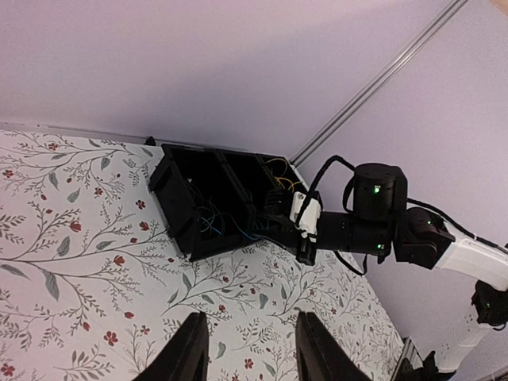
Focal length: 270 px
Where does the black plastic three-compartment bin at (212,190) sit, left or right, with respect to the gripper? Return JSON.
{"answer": "left"}
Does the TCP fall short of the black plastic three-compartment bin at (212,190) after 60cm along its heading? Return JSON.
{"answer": false}
